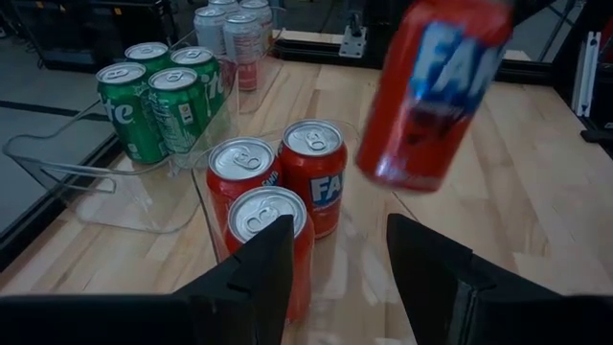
<question>In this photo, which edge of the red soda can at x=445, y=52 faces toward the green can at x=122, y=80: right or left?</question>
<answer>left</answer>
<question>If the red soda can at x=445, y=52 were packed so it is in the same image column as the green can at x=122, y=80, would that mean pushing it right?</question>
<answer>no</answer>
